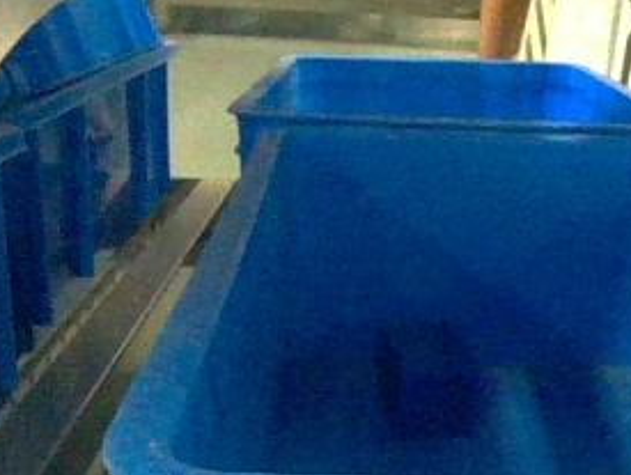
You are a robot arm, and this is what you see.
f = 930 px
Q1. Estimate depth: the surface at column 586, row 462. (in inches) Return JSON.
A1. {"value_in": 20.0}

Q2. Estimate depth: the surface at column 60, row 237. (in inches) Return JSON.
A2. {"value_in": 28.5}

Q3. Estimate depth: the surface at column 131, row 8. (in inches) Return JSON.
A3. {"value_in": 37.5}

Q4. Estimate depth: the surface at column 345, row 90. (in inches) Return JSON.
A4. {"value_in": 40.7}

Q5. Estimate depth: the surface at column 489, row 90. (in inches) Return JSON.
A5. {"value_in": 40.3}

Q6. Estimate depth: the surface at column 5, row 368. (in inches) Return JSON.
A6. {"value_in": 22.7}

